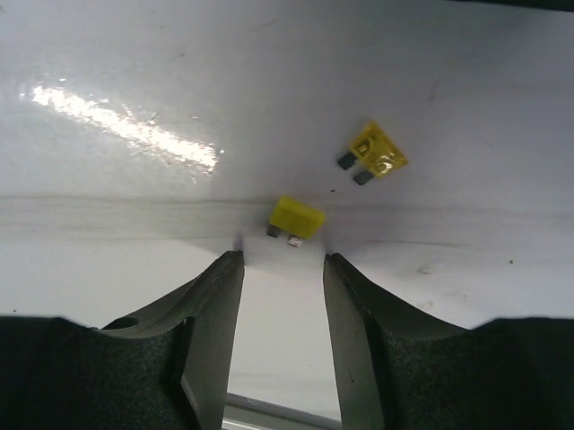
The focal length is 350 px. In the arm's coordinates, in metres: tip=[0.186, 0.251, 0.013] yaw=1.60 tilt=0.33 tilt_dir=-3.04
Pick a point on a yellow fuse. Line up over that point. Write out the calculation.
Yellow fuse: pixel (291, 217)
Where the gripper would land: (276, 255)
Offset right in the image ~ 0.007 m
Offset up in the image ~ 0.021 m
Image right, in the arm's axes = (cos(yaw), sin(yaw)) = (cos(1.60), sin(1.60)) = (-0.029, 1.000)
Image up, in the arm's axes = (-sin(yaw), cos(yaw)) = (-1.000, -0.029)
Move = offset right * image right + offset up * image up = 0.007 * (-0.029, 1.000) + 0.021 * (-1.000, -0.029) = (-0.021, 0.006) m
Target = tip + move = (0.186, 0.251) + (-0.021, 0.006) = (0.165, 0.257) m
Length of the move = sqrt((-0.021)**2 + 0.006**2) = 0.022 m
Already lined up (within 0.02 m)? 0.022 >= 0.02, so no
